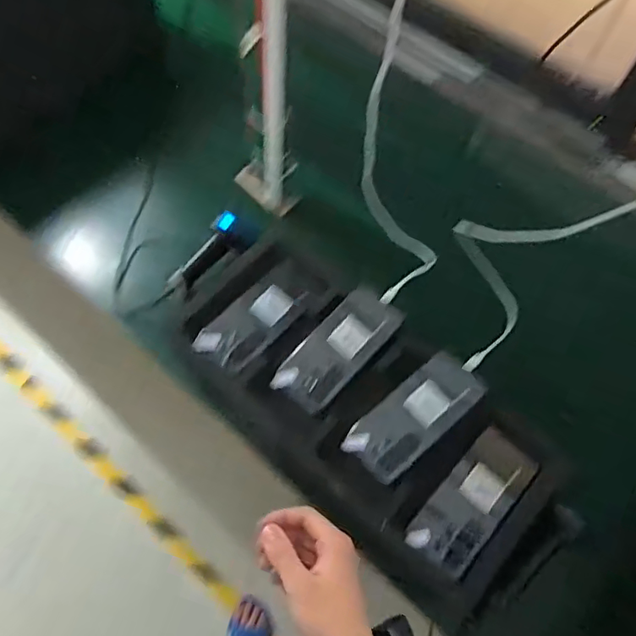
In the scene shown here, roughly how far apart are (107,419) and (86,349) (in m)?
0.216

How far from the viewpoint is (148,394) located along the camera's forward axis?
1553 millimetres

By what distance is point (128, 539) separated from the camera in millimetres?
1426

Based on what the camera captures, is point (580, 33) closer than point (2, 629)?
Yes

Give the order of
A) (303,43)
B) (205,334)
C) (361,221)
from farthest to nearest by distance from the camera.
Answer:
(361,221), (303,43), (205,334)

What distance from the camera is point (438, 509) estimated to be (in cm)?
60.3

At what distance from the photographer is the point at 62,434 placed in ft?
4.912

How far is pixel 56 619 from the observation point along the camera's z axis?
4.332 ft

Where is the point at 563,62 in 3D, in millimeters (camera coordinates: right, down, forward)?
(212, -221, 457)

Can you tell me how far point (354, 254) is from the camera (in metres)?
0.859

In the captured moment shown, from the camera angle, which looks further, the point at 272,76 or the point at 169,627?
the point at 169,627

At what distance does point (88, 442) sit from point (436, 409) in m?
1.185

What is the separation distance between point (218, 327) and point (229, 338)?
2.0 cm

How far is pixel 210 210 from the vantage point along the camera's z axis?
920 millimetres

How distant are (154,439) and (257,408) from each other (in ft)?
3.189

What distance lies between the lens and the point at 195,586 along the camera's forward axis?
1378 millimetres

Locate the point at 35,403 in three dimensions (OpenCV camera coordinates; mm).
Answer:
(-805, 245, 1513)

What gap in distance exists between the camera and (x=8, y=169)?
1045mm

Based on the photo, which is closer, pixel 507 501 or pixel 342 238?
pixel 507 501

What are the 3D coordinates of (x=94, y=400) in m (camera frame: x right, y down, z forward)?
(-0.646, 0.238, 1.530)

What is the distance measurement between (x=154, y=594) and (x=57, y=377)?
0.656 meters

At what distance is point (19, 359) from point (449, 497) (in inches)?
54.75

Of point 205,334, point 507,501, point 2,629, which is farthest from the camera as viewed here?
point 2,629
